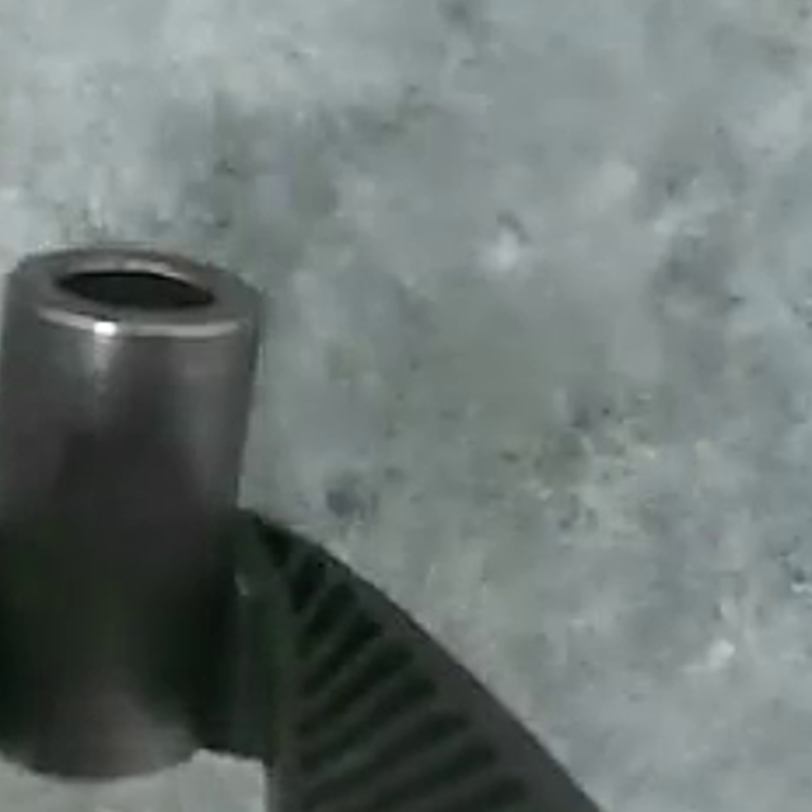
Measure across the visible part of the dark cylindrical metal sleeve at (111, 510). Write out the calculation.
Physical span ≈ 3.9 cm
Edges: (85, 779), (138, 250)
Apparent span = √((138 - 85)² + (779 - 250)²) = 532 px
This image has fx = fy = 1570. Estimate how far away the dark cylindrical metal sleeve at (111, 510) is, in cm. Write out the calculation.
Distance = focal length · physical span / apparent span = 1570 · 3.9 / 532 = 11.5 cm
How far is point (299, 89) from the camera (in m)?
0.136
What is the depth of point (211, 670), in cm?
11.9
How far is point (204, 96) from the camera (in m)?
0.136
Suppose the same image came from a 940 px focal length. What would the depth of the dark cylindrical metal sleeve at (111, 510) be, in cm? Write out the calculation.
Distance = focal length · physical span / apparent span = 940 · 3.9 / 532 = 6.9 cm
